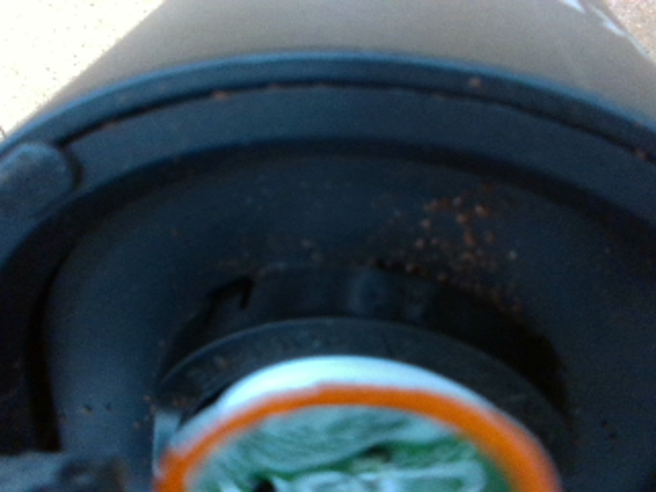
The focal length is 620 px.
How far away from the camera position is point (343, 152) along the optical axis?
2.41 inches

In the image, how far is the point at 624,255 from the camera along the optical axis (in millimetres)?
68

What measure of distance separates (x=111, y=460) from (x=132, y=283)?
41 mm

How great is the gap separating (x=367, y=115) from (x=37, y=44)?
35.0 cm

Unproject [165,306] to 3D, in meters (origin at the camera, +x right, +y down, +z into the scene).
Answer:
(-0.023, 0.008, 0.082)

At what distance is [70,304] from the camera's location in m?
0.08

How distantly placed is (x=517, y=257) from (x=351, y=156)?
23 mm

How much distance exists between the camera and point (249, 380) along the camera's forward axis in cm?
7.5

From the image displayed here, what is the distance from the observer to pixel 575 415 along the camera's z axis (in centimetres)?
8.6

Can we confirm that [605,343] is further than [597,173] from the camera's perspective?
Yes

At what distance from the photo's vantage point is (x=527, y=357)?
0.247 feet

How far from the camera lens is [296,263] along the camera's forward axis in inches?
2.98

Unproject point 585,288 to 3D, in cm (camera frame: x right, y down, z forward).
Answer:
(2.8, 0.5, 7.2)

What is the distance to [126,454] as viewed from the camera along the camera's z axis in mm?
104

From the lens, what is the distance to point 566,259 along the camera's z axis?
70 mm

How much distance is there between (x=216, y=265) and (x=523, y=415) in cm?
4.1

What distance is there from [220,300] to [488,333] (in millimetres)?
33

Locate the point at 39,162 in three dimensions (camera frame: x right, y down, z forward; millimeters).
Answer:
(-28, -8, 60)

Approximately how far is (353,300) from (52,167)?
0.112 feet

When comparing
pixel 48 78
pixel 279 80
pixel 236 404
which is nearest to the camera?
pixel 279 80

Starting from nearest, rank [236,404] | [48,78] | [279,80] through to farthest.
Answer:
[279,80], [236,404], [48,78]

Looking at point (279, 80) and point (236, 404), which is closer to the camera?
point (279, 80)

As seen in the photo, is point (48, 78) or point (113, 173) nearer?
point (113, 173)
